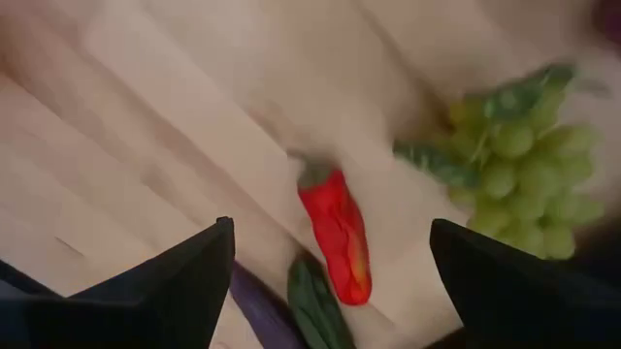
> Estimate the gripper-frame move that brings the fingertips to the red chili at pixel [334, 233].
Right 0.7 centimeters, down 5.3 centimeters, forward 8.7 centimeters
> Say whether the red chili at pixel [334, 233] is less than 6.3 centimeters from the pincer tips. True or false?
False
